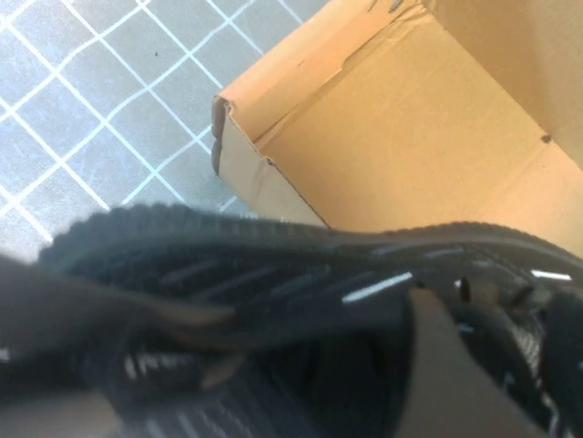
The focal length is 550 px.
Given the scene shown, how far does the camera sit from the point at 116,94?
0.383 m

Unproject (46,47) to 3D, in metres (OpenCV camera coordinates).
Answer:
(-0.163, -0.122, 0.382)

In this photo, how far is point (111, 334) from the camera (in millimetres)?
124

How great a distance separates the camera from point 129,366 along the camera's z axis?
4.84 inches

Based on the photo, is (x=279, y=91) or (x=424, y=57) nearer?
(x=279, y=91)

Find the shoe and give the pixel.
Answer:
[274, 265]

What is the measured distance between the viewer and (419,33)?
404mm

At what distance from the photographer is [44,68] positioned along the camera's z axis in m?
0.379

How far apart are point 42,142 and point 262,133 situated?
14.8 centimetres

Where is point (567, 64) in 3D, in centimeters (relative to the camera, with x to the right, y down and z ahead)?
(17.9, -10.2, 34.9)

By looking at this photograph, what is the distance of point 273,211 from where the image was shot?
1.064 feet

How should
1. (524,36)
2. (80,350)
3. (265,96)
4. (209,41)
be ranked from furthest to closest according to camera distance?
(209,41) → (524,36) → (265,96) → (80,350)

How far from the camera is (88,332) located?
0.122 m

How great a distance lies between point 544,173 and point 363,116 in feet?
0.452

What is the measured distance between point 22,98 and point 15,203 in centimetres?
7.2

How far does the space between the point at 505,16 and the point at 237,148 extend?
0.205 m

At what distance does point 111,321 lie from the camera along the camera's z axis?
12.5 cm

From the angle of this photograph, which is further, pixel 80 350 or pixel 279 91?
pixel 279 91
